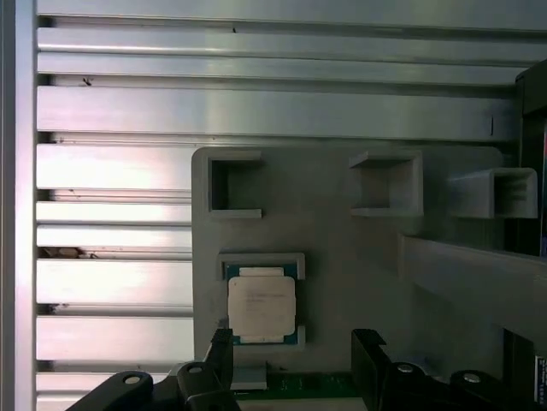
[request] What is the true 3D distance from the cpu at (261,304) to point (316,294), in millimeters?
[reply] 40 mm
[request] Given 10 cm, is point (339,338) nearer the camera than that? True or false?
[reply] false
